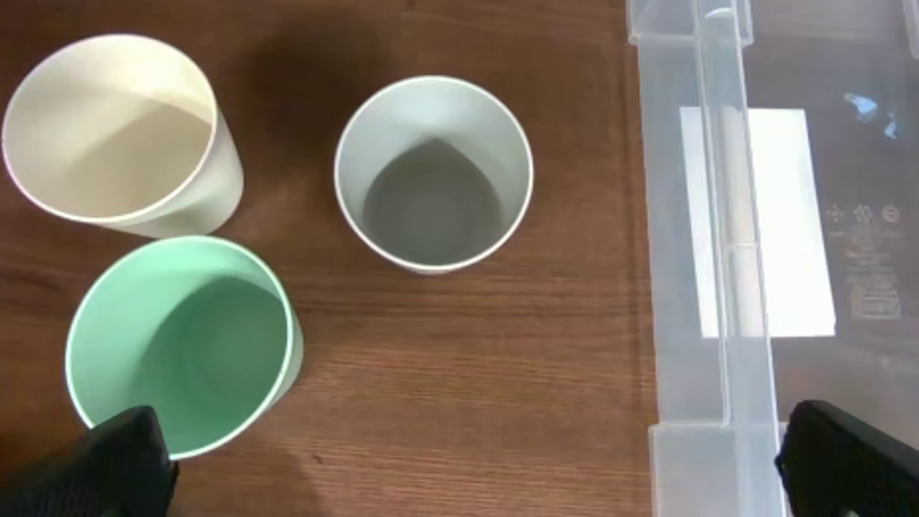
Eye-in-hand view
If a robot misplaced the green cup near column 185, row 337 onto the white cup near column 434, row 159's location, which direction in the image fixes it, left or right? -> left
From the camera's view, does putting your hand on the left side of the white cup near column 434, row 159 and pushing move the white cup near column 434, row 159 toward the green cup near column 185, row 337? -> no
